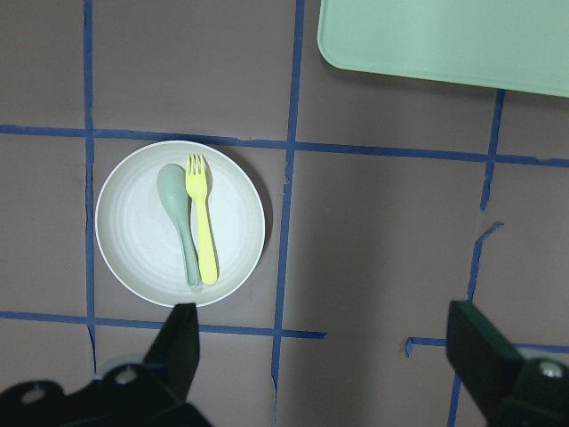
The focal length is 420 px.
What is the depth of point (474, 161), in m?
0.492
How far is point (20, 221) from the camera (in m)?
0.508
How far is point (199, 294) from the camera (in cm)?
51.6
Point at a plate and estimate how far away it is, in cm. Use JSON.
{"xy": [137, 237], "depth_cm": 51.0}
